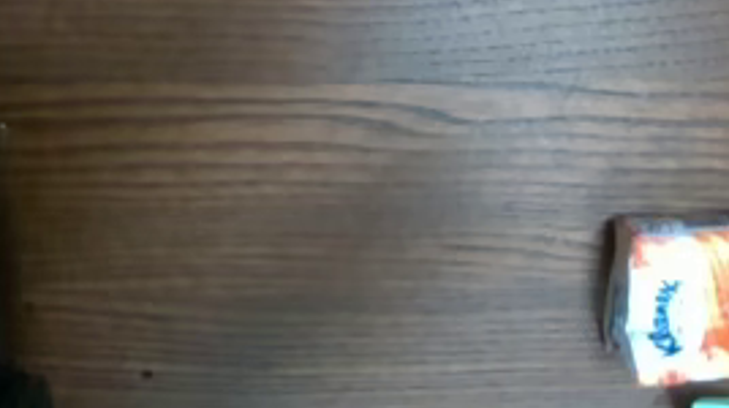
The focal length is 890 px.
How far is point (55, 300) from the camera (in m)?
0.294
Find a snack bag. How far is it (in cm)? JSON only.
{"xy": [724, 284], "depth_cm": 29.0}
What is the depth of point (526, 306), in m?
0.311
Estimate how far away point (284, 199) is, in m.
0.300
